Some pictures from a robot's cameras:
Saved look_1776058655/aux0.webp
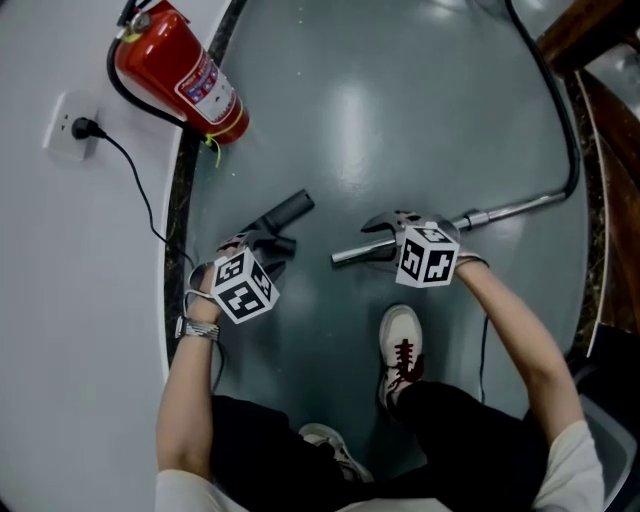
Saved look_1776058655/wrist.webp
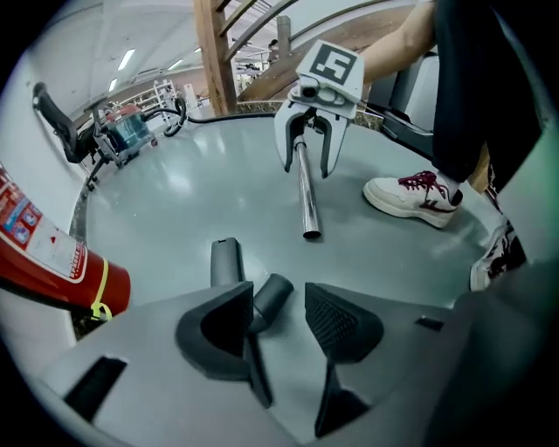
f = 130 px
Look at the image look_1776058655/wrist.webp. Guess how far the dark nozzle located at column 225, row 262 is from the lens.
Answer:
19.6 centimeters
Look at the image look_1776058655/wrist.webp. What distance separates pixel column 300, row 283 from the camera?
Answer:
19.6 centimeters
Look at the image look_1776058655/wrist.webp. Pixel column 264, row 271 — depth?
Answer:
20.9 centimeters
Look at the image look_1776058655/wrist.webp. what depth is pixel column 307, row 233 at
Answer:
25.0 centimeters
